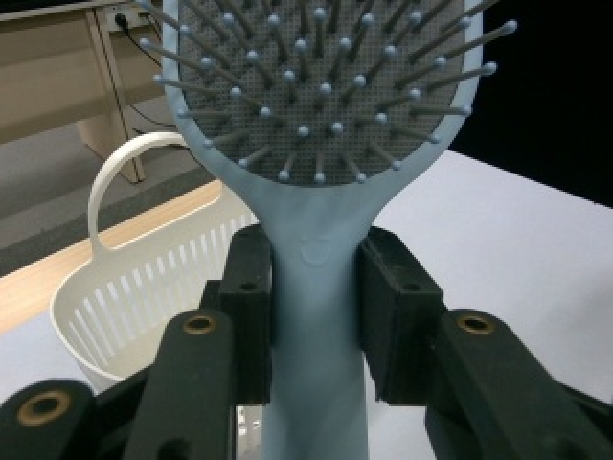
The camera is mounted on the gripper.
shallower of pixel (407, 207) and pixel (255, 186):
pixel (255, 186)
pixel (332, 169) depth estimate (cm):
8.8
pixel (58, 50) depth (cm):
132.0
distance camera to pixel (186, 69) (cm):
8.3
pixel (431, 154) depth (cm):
8.9
